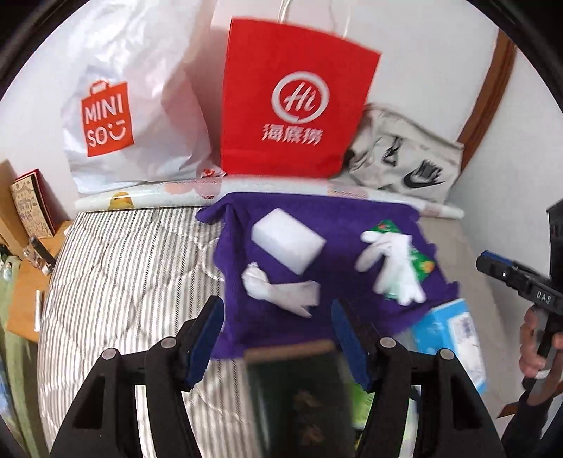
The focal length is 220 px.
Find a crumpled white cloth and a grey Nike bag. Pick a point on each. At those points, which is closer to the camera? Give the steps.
Crumpled white cloth: pixel (282, 291), depth: about 23.6 cm
Grey Nike bag: pixel (405, 159), depth: about 35.6 cm
Depths: 23.6 < 35.6
Closer: crumpled white cloth
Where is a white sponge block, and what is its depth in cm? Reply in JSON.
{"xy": [288, 243], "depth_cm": 25.8}
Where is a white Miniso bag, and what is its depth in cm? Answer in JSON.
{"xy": [134, 116], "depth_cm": 18.5}
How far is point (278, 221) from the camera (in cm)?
27.6
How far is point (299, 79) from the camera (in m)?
0.24
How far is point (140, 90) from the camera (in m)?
0.17
